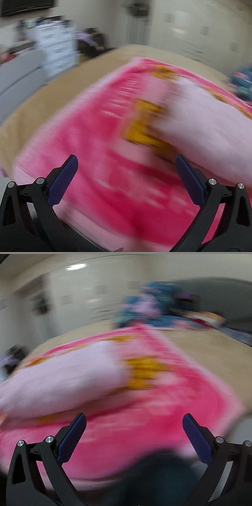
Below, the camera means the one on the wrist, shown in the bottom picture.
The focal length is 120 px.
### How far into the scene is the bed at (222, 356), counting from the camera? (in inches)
~15.2 inches.

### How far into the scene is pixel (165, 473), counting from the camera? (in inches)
~5.3 inches.

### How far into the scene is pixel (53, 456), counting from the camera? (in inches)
~2.0 inches.

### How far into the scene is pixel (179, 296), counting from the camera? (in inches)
~39.4 inches.

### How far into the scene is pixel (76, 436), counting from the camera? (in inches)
~3.5 inches.

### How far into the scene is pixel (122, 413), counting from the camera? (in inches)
~9.9 inches.

